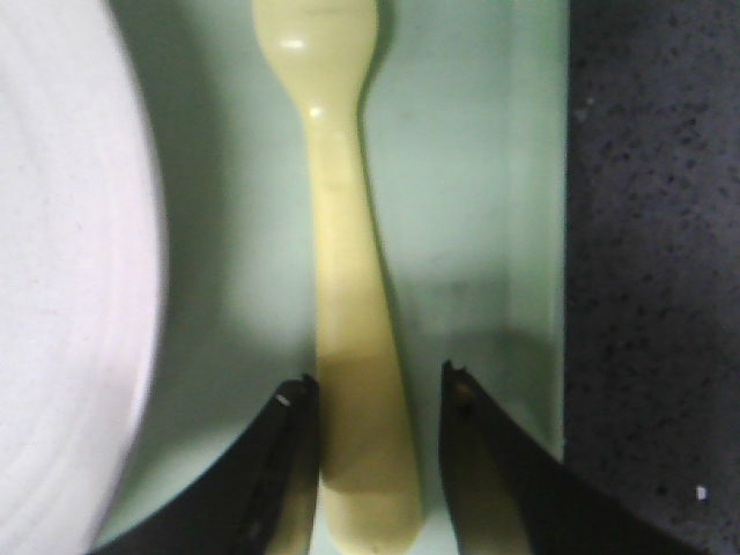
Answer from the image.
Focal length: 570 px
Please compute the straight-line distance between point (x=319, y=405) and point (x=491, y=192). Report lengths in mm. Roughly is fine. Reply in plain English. Point (x=319, y=405) and point (x=491, y=192) are 59 mm apart.
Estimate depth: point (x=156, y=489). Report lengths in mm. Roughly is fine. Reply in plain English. Along the camera's viewing axis, point (x=156, y=489) is 136 mm out.
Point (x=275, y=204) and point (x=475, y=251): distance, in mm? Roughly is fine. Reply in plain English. The segment joining point (x=275, y=204) and point (x=475, y=251) has a length of 46 mm.
